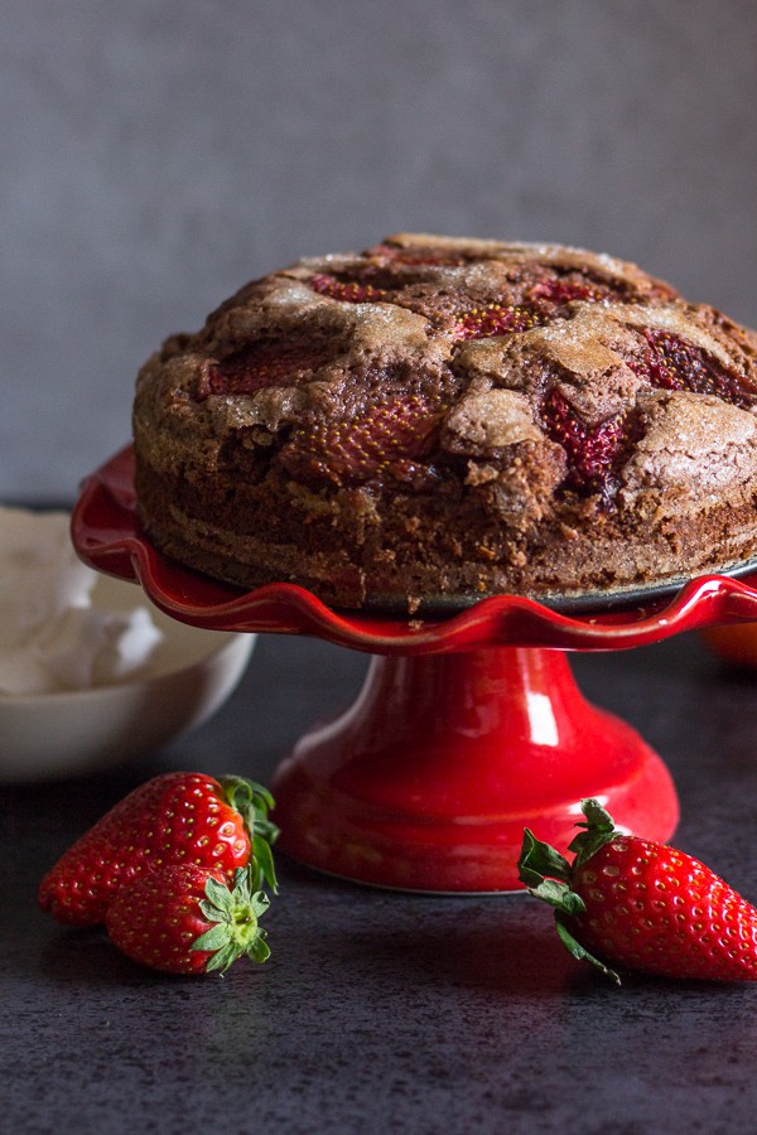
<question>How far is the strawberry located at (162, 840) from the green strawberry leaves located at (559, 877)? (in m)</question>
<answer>0.088</answer>
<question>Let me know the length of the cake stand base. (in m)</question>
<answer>0.092</answer>
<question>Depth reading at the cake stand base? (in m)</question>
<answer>0.537</answer>
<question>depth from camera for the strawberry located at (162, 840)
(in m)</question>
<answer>0.487</answer>
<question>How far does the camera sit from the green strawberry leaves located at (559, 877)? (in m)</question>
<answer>0.479</answer>
